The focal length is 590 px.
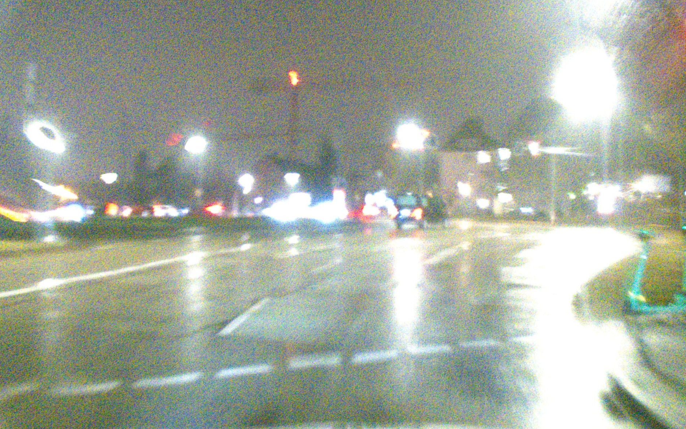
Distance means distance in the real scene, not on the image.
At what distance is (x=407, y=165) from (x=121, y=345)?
133 feet

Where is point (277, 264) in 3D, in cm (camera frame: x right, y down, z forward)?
(-159, 115, 1416)

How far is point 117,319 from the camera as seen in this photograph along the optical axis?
7.54 m

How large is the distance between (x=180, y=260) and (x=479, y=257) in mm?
8068

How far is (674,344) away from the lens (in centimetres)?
653

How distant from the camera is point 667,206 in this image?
126ft

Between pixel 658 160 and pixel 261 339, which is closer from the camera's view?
pixel 261 339

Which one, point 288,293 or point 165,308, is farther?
point 288,293

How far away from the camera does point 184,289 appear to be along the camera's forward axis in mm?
10071

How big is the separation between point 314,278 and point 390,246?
26.5ft

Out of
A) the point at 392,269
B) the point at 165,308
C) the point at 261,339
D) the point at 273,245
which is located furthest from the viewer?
the point at 273,245

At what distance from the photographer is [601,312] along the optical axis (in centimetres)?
809

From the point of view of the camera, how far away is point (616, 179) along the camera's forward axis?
39335 millimetres

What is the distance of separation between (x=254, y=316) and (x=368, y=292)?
2.78 m

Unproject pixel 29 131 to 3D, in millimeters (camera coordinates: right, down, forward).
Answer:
(-9184, -2312, 17283)

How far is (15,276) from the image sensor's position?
37.7ft

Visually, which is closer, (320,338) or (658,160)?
(320,338)

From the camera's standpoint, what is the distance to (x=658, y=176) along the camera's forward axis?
1510 inches

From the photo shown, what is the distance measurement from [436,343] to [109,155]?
24415 millimetres

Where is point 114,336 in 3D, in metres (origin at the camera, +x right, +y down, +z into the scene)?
(-2.56, 1.30, 6.62)

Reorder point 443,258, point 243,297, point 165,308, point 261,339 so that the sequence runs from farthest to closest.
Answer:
1. point 443,258
2. point 243,297
3. point 165,308
4. point 261,339

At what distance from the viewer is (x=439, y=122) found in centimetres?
4527

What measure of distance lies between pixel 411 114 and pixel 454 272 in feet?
111
